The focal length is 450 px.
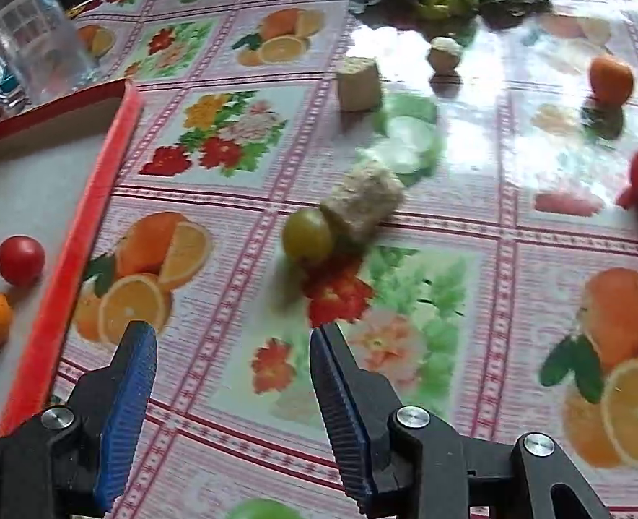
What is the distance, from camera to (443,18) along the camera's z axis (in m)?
0.315

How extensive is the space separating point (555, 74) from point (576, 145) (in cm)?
7.1

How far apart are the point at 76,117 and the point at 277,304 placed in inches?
10.63

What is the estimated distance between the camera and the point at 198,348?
200 millimetres

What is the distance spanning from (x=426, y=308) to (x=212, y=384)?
0.325 ft

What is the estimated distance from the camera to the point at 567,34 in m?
0.275

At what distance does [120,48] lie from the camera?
41.8 centimetres

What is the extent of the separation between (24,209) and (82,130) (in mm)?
90

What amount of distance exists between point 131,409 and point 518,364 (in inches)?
5.80

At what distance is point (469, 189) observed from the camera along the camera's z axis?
22.3cm

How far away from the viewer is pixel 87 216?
0.775 ft

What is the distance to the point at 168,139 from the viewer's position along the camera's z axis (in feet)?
0.993

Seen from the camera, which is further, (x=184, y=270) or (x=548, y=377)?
(x=184, y=270)

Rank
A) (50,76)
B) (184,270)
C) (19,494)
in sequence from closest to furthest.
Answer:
(19,494)
(184,270)
(50,76)

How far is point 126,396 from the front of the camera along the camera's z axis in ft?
0.281

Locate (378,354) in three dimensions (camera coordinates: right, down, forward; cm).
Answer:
(2.6, 4.0, 18.4)

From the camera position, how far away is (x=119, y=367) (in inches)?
3.62

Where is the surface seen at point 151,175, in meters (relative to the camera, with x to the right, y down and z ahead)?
(-0.112, -0.056, 0.281)

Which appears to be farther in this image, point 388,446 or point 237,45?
point 237,45

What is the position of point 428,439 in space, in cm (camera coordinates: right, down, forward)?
(2.2, 3.4, 7.8)

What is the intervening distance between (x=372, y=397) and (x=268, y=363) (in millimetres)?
106

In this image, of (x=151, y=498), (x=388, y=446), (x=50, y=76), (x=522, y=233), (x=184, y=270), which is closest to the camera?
(x=388, y=446)

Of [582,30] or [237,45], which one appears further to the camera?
[237,45]
